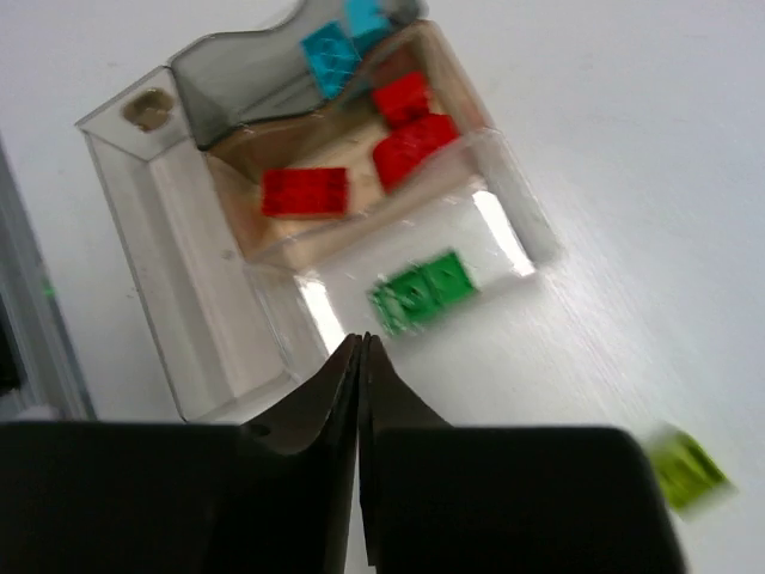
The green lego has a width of 0.04 m.
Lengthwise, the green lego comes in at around 0.06 m.
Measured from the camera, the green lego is 0.28 m away.
